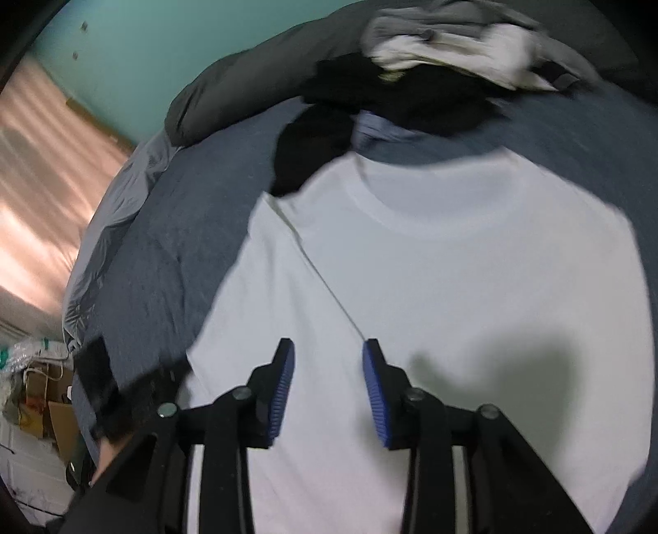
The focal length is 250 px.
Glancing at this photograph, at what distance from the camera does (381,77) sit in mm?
273

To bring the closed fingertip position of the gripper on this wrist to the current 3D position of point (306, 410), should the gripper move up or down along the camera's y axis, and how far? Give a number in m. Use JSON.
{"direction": "down", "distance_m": 0.064}

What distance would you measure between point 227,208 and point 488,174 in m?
0.382

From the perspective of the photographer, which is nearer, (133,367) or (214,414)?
(214,414)

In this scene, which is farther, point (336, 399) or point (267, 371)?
point (336, 399)

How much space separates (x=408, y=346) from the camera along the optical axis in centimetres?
16.7

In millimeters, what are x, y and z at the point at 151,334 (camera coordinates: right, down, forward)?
(-299, 92, 344)

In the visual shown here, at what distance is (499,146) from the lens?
212 millimetres

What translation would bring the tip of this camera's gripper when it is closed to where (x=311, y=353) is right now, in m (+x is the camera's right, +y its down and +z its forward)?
(-0.014, 0.022, 0.068)

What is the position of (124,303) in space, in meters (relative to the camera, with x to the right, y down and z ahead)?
(-0.501, 0.058, 0.469)

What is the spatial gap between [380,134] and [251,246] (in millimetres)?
221

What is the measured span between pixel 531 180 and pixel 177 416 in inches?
11.68

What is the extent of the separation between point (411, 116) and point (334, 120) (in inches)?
4.91

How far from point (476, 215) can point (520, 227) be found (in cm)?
4.2

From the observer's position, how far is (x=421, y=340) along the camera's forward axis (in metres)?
0.165

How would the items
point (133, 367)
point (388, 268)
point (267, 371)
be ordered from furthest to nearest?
point (133, 367) > point (388, 268) > point (267, 371)

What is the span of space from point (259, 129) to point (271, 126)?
46 mm

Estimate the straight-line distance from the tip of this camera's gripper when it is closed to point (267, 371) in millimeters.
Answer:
45

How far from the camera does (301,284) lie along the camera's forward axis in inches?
9.25

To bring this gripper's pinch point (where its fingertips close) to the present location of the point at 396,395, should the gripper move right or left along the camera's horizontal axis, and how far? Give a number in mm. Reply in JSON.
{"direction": "right", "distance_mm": 22}

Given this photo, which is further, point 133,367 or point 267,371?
point 133,367

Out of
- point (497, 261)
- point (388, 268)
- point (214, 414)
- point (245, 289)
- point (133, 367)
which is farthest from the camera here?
point (133, 367)

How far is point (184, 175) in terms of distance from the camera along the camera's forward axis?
0.649m

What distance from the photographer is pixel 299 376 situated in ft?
0.633

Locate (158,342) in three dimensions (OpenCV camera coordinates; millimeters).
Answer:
(-266, 98, 322)

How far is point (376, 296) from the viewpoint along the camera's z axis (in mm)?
198

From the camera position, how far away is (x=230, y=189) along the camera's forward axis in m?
0.419
